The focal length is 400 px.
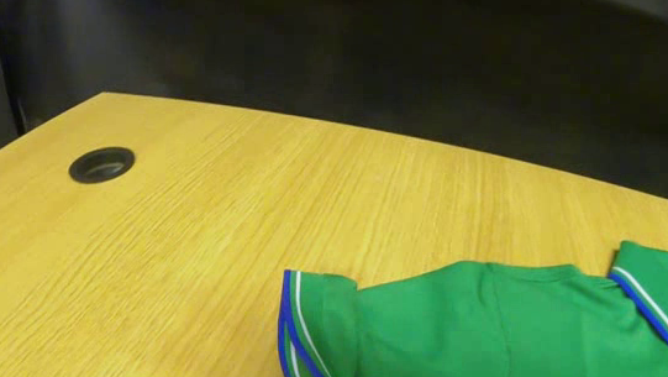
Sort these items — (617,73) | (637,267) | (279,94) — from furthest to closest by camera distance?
(279,94) → (617,73) → (637,267)

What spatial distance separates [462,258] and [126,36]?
41.6 centimetres

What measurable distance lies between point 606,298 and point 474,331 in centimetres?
9.4

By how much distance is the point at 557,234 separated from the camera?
0.247 m

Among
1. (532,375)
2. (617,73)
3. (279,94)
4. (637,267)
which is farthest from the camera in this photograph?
(279,94)

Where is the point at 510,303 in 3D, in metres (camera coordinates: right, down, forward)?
(0.090, 0.065, 0.179)

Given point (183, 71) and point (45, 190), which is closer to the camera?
point (45, 190)

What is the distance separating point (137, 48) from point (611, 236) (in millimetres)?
494

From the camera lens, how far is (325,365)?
139 mm

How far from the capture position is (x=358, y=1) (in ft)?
0.979

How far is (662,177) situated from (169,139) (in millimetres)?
475

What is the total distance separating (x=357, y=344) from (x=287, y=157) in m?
0.194

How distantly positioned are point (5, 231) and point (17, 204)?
3.8cm

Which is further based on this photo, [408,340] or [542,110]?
[542,110]

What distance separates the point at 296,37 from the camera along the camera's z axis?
0.335 m

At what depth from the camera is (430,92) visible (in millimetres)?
326

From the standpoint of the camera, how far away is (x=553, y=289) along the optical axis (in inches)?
7.40

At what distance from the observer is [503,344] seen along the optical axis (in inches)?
6.12

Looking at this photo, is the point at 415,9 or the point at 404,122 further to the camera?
the point at 404,122

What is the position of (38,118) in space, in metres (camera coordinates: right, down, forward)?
(-0.423, -0.128, 0.449)

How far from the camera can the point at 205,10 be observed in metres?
0.339

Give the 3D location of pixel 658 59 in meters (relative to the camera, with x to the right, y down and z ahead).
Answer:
(0.274, -0.136, 0.238)

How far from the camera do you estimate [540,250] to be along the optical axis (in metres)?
0.231
